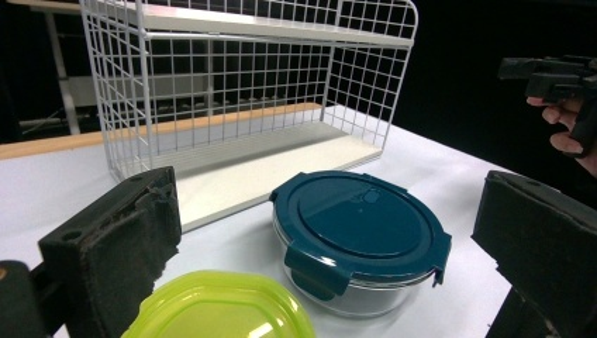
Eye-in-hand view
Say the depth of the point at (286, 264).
roughly 22.0 centimeters
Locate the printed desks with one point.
no printed desks in view
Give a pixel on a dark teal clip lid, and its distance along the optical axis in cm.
(359, 238), 23.3 centimeters
